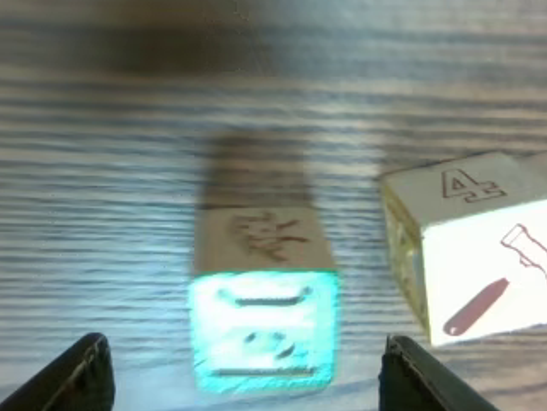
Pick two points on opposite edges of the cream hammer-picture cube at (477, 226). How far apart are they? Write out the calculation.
Physical span ≈ 3.9 cm
Edge pixels: (464, 159), (499, 331)
Span in the image = sqrt((499 - 464)^2 + (331 - 159)^2) = 176 px
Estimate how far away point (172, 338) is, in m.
0.148
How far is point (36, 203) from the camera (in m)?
0.133
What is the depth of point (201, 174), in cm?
13.3
